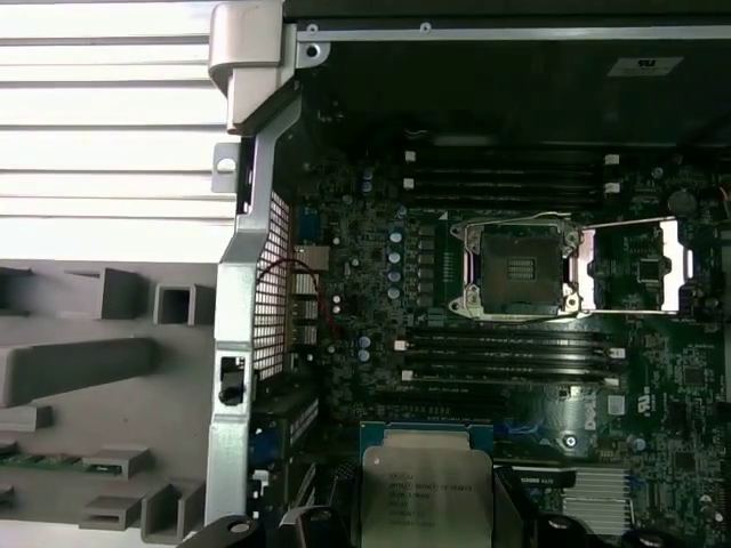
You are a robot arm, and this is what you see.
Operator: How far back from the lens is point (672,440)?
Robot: 31.0 centimeters.
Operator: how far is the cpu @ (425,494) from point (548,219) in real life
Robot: Around 24.6 centimeters, point to point.
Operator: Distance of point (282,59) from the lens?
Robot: Roughly 19.8 centimeters from the viewpoint.
